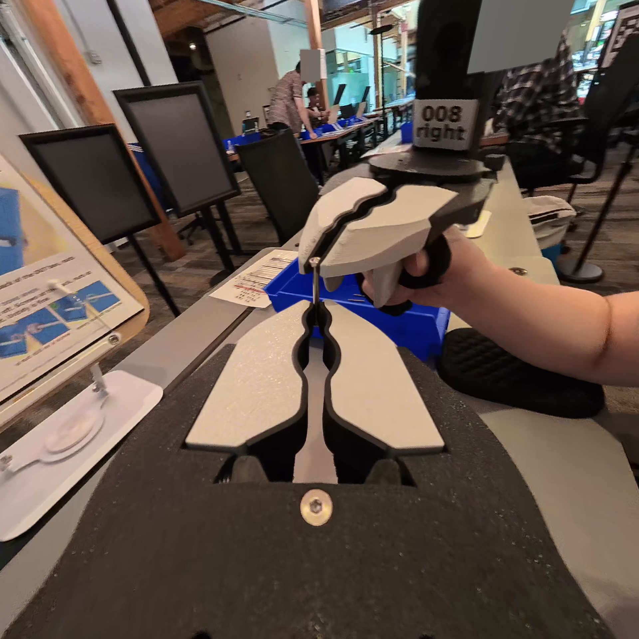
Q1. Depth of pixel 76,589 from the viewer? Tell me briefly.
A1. Approximately 1.6 inches.

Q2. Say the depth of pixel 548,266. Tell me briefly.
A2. 22.0 inches, roughly.

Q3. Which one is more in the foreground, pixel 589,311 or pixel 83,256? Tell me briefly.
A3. Pixel 589,311 is closer.

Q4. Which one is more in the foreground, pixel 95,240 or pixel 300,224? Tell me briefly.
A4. Should be pixel 95,240.

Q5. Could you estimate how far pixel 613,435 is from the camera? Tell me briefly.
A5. Depth: 11.7 inches.

